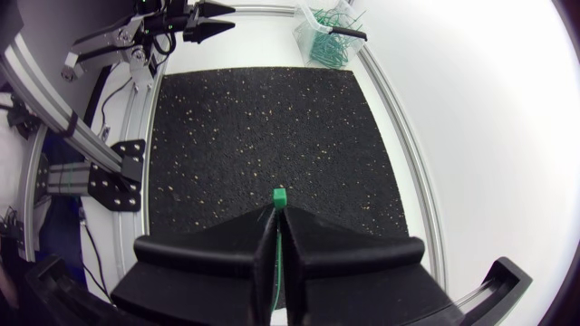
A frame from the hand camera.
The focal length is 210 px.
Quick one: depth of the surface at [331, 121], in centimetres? 51.3 cm.
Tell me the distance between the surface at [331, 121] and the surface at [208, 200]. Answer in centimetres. 34.7 cm.
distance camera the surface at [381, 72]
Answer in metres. 0.620 m.
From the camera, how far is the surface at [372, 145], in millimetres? 506 mm.
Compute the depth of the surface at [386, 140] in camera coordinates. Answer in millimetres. 538 mm.
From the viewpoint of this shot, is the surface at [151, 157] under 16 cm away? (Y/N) N.
